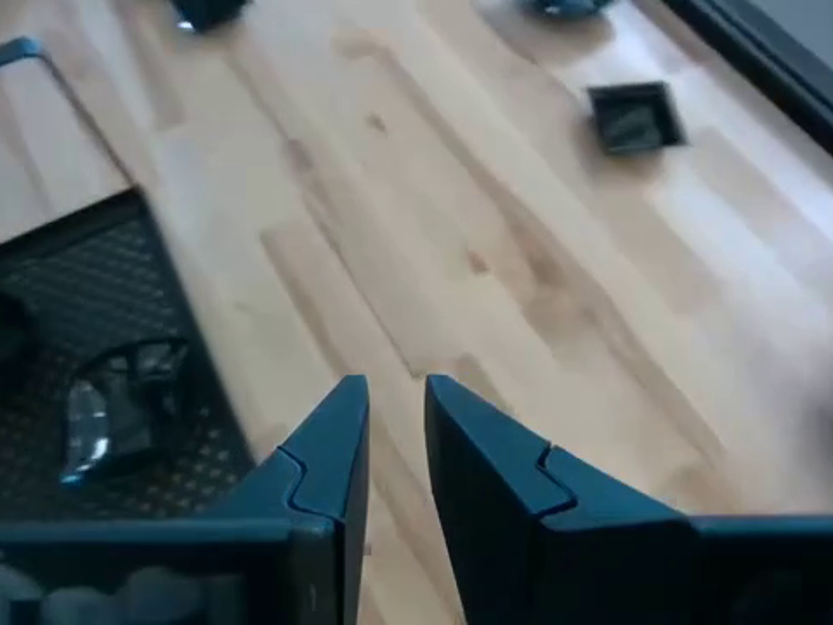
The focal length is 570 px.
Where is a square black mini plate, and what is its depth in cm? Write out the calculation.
Pixel: (637, 120)
Opposite edges: (594, 123), (675, 111)
Size in the image = sqrt((675 - 594)**2 + (123 - 111)**2) = 82 px
Physical size ~ 6.3 cm
Depth = focal length * physical size / size in the image = 570 * 6.3 / 82 = 43.8 cm
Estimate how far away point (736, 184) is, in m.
0.415
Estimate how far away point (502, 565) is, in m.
0.072
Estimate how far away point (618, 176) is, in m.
0.424
